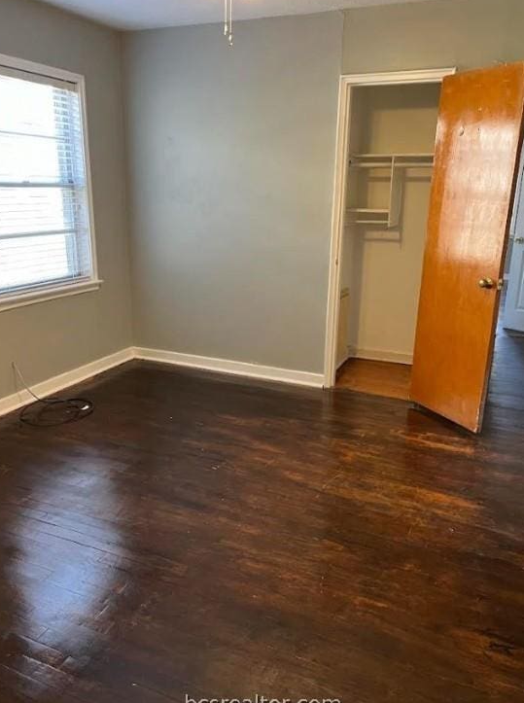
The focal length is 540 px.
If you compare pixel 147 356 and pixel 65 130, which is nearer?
pixel 65 130

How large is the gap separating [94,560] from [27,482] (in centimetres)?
80

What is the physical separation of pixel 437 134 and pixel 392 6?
33.2 inches

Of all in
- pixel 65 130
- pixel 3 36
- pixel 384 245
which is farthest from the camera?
pixel 384 245

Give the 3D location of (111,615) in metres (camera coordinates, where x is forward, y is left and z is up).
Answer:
(1.93, 0.53, -0.94)

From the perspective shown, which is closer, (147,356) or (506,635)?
(506,635)

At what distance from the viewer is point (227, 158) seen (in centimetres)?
407

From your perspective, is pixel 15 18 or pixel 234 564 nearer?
pixel 234 564

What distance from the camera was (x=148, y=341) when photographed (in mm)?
4803

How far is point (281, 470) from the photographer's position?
9.63 ft

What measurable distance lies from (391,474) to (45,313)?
2.60 metres

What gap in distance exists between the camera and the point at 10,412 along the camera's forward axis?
3.62 metres

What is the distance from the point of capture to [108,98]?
4.16 meters

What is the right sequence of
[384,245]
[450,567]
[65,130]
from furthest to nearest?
[384,245]
[65,130]
[450,567]

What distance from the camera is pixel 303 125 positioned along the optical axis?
3.78m

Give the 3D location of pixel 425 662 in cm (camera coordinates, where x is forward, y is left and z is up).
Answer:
(176, -53, -100)

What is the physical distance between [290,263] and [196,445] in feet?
5.33

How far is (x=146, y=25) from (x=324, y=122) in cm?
153

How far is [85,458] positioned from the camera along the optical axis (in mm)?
3052

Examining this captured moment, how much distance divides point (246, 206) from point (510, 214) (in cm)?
191

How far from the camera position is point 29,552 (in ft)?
7.41

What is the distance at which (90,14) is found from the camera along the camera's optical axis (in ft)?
12.0

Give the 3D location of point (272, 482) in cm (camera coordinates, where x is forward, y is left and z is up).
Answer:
(281, -6, -68)
